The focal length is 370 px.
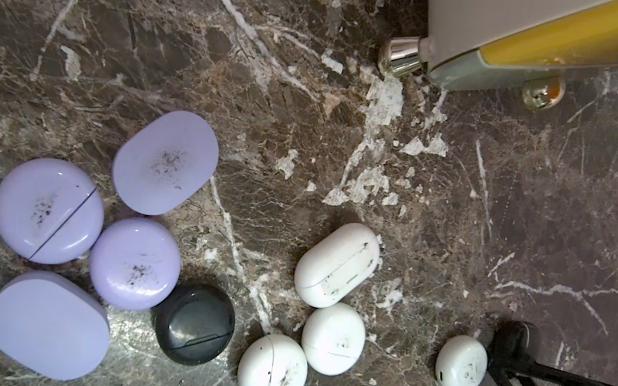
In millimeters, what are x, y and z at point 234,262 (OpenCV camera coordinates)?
(-50, 43, 232)

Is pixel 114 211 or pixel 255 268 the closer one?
pixel 114 211

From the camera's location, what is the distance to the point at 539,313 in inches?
16.27

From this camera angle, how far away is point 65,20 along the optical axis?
0.570ft

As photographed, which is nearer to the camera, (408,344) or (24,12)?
(24,12)

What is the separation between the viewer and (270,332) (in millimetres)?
251

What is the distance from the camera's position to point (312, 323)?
0.834 ft

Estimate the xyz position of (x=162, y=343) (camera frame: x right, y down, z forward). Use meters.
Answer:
(-0.085, 0.082, 0.193)

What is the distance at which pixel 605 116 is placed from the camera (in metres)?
0.429

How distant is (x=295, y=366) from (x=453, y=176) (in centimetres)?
19.5

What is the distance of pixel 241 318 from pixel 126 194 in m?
0.113

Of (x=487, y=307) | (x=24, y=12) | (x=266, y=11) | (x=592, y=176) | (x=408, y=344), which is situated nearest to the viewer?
(x=24, y=12)

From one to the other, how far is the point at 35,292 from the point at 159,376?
9.4 centimetres

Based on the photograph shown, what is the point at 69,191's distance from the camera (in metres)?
0.161

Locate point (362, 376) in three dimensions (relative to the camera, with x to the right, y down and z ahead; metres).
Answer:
(0.041, 0.141, 0.298)

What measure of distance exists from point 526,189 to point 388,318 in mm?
179

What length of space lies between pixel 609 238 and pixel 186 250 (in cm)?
46.8

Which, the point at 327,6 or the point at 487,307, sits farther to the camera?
the point at 487,307

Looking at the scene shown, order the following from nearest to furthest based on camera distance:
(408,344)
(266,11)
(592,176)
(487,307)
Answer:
(266,11), (408,344), (487,307), (592,176)

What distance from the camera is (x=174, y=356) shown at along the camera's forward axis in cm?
19.7

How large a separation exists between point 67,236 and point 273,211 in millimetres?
125

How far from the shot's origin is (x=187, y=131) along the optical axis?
18.5cm

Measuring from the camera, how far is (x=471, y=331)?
36.2cm
